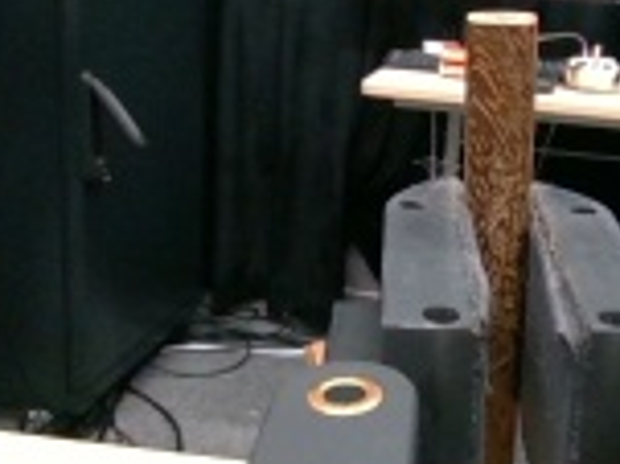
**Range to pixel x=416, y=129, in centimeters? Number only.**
210.7

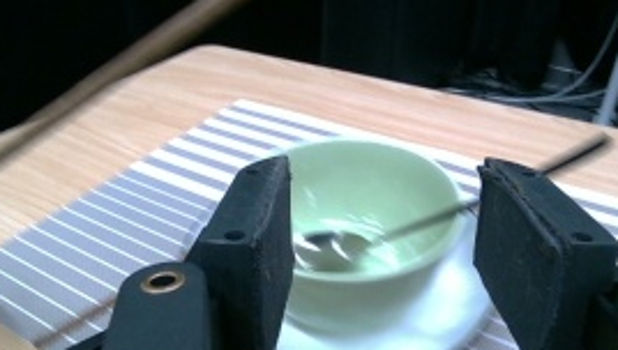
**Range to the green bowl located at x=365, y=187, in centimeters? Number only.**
30.9

